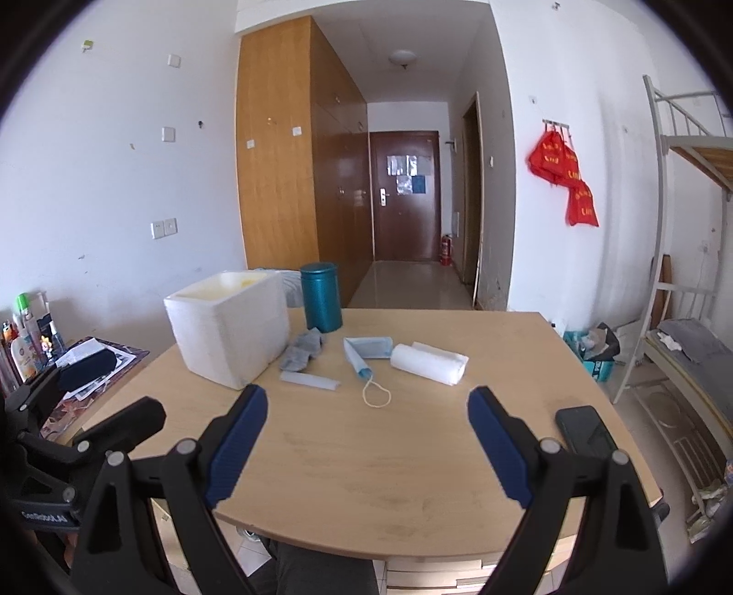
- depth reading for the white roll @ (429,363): 445 mm
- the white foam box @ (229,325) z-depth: 404 mm
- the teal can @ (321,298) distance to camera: 605 mm
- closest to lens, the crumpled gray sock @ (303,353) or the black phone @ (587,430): the black phone
